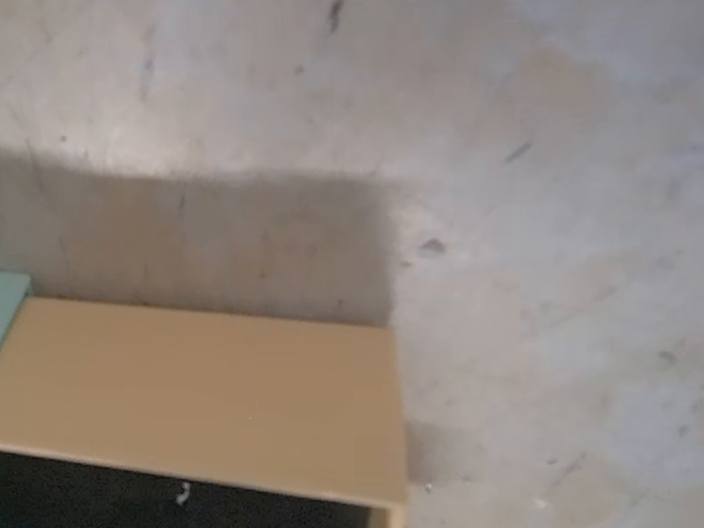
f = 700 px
Q: How much farther from the viewer is the spot at (334, 338) than the spot at (694, 2)?
A: 2.4 cm.
Q: Which is at a greater distance from the camera, the spot at (678, 113) or the spot at (373, 310)?
1: the spot at (373, 310)
2: the spot at (678, 113)
A: 1
Q: What depth does the camera see the spot at (527, 225) at?
1: 16.2 cm
2: 11.3 cm
A: 2
Q: Report the depth value at the spot at (540, 370).
1: 4.2 cm
2: 13.1 cm
3: 23.3 cm
4: 7.4 cm
A: 2
Q: Depth of the spot at (660, 358) from the viewer?
1: 8.1 cm
2: 12.9 cm
A: 2
Q: Q: distance between the spot at (334, 338) and the spot at (373, 310)?
A: 0.9 cm.
